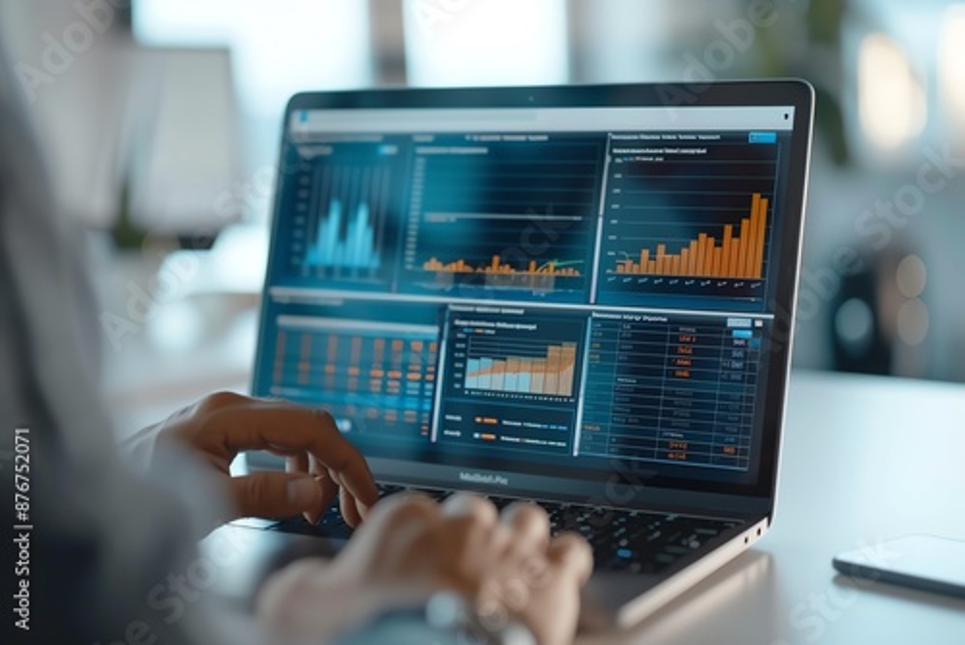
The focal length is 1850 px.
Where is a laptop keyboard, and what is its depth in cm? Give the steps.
Position in the image: (585, 520)
Edge pixels: (276, 524), (732, 528)
Span in pixels = sqrt((732 - 276)^2 + (528 - 524)^2) = 456 px
Physical span: about 23.3 cm
Distance = focal length * physical span / span in pixels = 1850 * 23.3 / 456 = 94.5 cm
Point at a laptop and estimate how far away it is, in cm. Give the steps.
Position in the image: (547, 306)
Edge pixels: (275, 219), (784, 387)
Span in pixels = sqrt((784 - 275)^2 + (387 - 219)^2) = 536 px
Physical span: about 31.0 cm
Distance = focal length * physical span / span in pixels = 1850 * 31.0 / 536 = 107.0 cm
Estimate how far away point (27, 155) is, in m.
0.67
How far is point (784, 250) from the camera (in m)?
1.02
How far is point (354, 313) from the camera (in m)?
1.14
